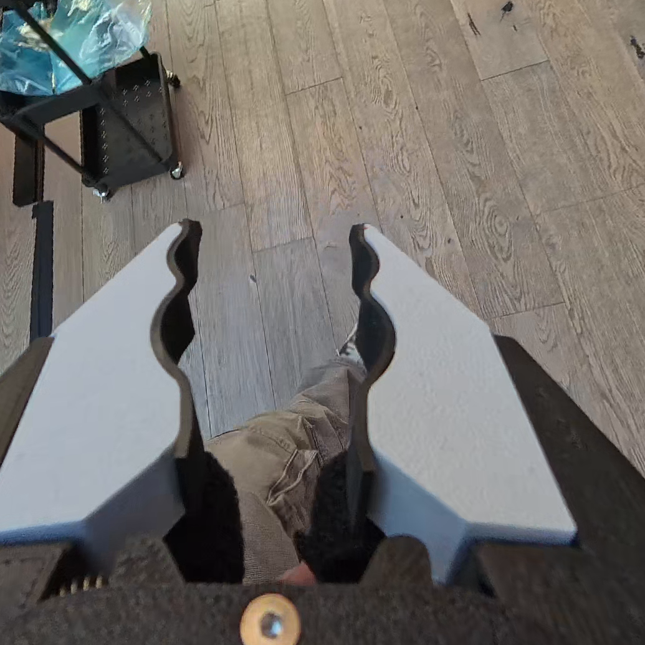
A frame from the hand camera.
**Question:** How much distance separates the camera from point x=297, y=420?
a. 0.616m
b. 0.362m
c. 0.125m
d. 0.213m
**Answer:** b

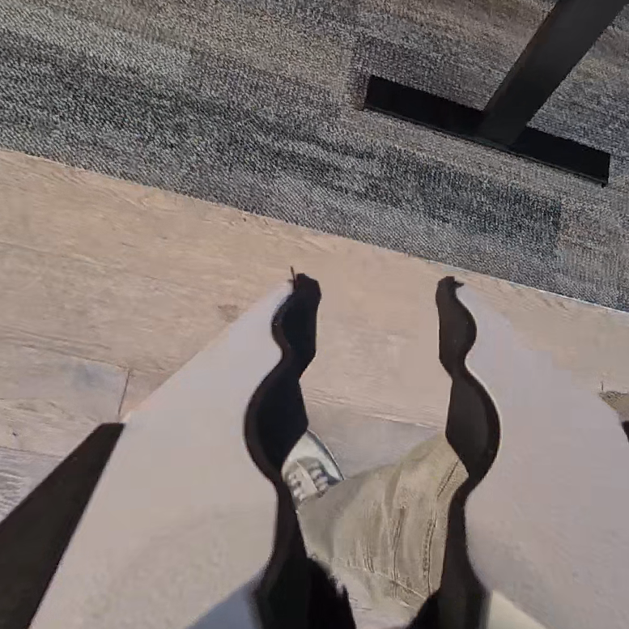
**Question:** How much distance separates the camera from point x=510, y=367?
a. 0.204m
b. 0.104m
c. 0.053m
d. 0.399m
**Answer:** b

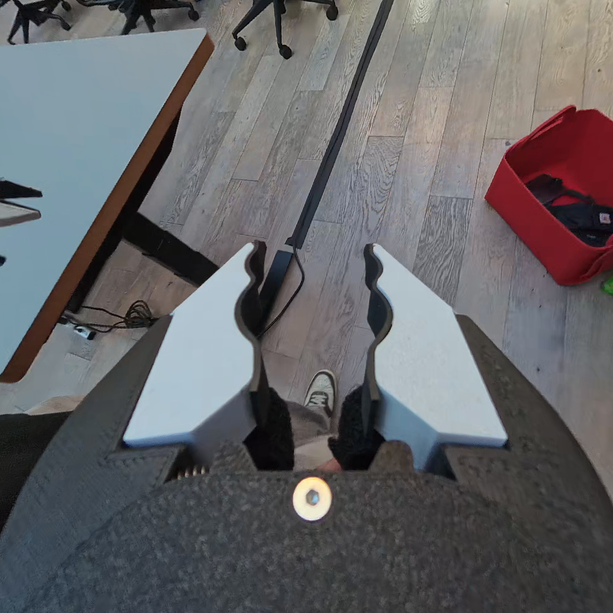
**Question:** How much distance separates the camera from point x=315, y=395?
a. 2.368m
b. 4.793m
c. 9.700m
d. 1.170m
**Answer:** d

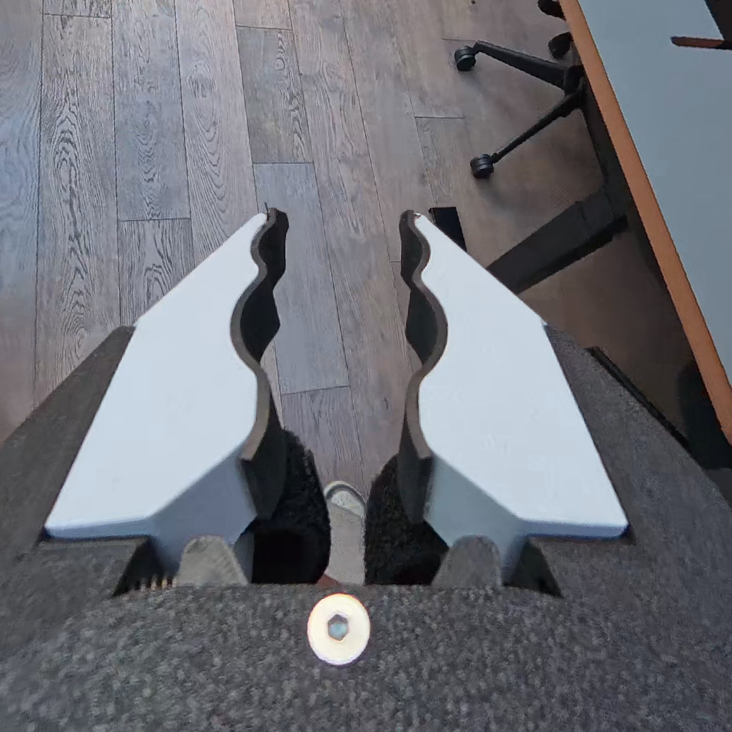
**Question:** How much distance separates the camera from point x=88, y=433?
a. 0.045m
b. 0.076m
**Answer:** b

